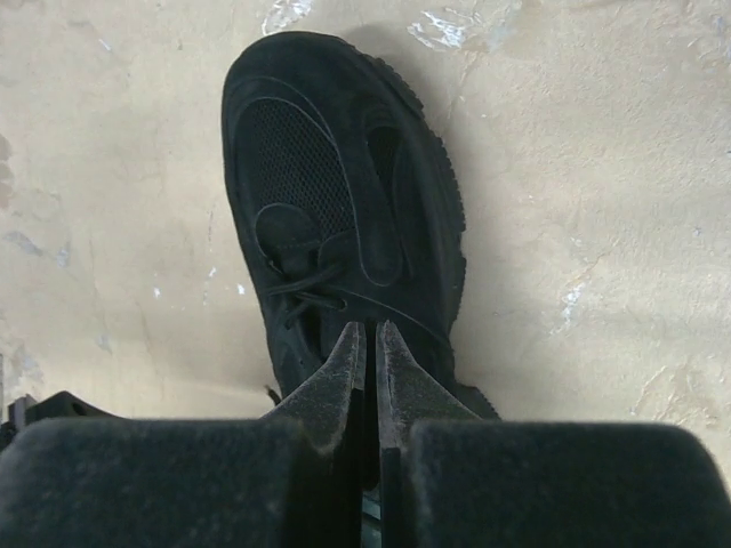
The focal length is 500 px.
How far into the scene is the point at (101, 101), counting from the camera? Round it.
Approximately 30 centimeters.
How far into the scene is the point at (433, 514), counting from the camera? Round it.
Approximately 3 centimeters.
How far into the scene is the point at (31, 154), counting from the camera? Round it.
Approximately 34 centimeters.
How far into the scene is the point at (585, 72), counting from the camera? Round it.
Approximately 19 centimeters.
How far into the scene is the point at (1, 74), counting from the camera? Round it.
Approximately 32 centimeters.
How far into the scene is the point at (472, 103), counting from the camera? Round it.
Approximately 21 centimeters.
